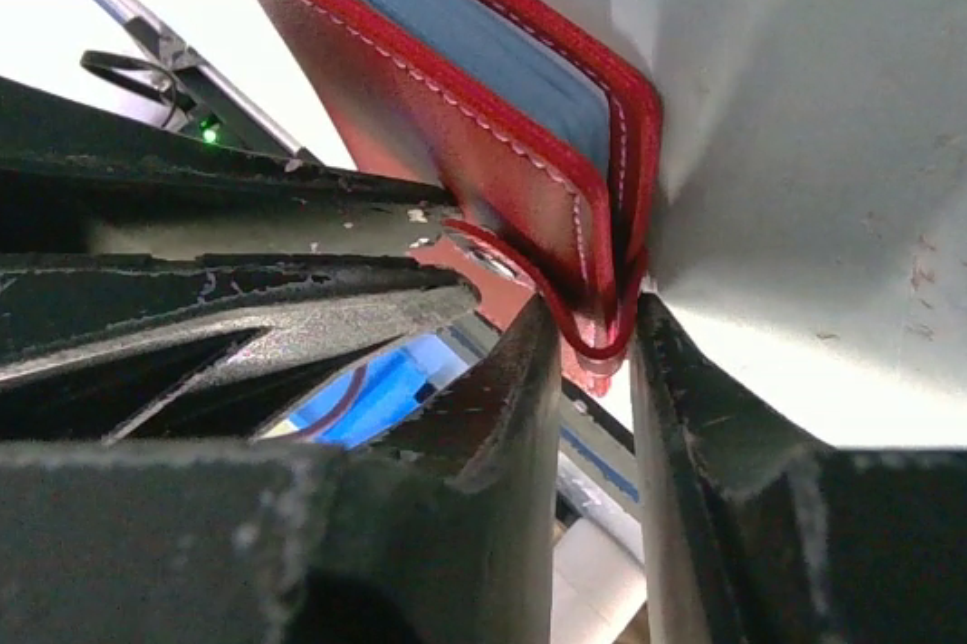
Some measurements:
Query: Fingertips to the wallet at <484, 104>, what's the distance?
Result: Approximately 6.0 cm
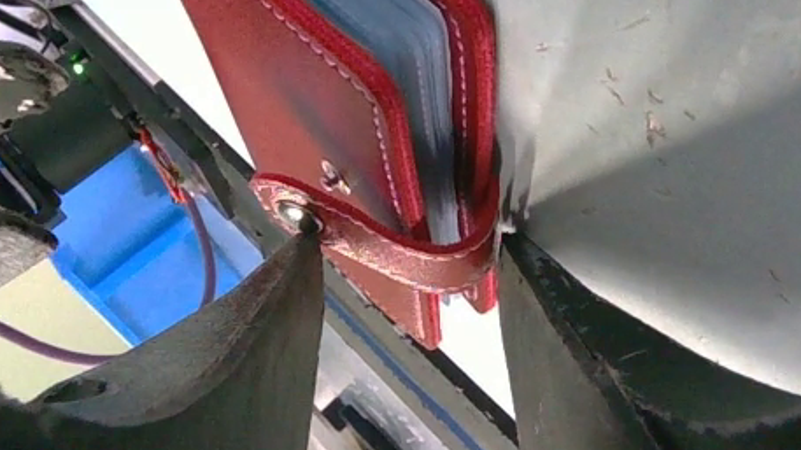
Query: Fingertips to the wallet at <349, 35>, what's the distance?
Result: Approximately 5.7 cm
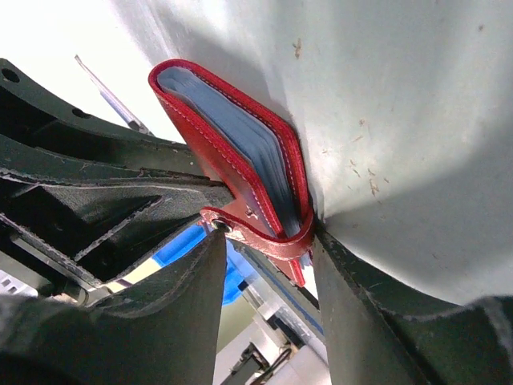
Query: Fingertips to the wallet at <241, 140>, what's the distance?
Result: Approximately 5.5 cm
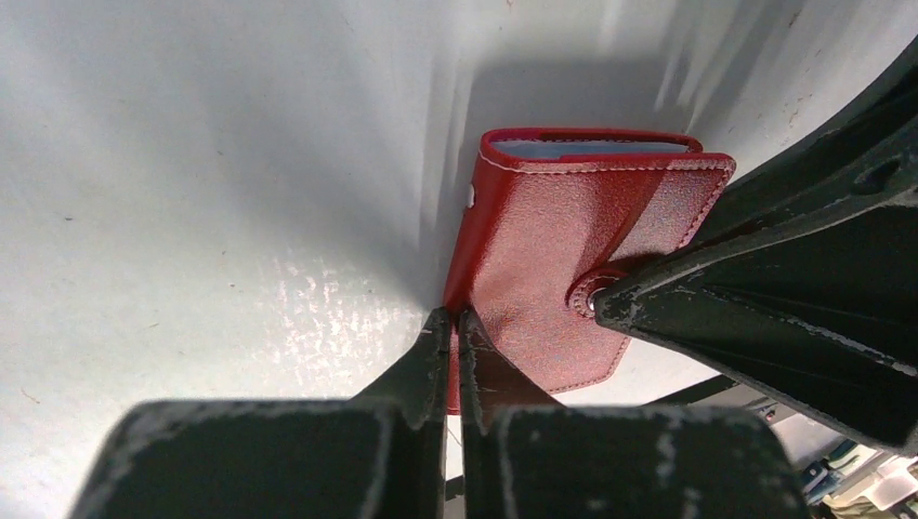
Query: Fingertips to the wallet at <591, 199>, what's the distance?
Result: Approximately 5.6 cm
